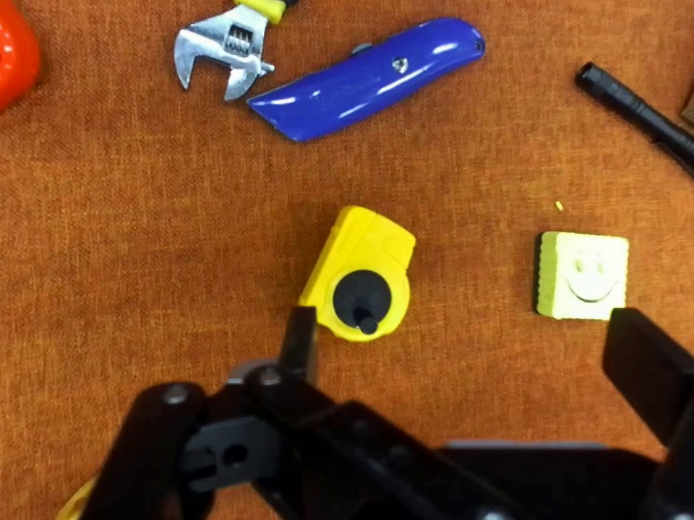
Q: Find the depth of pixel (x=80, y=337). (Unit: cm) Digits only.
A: 25.8
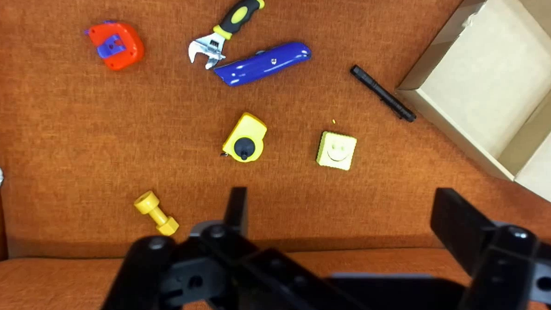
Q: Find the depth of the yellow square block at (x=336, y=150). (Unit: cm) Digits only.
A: 51.1
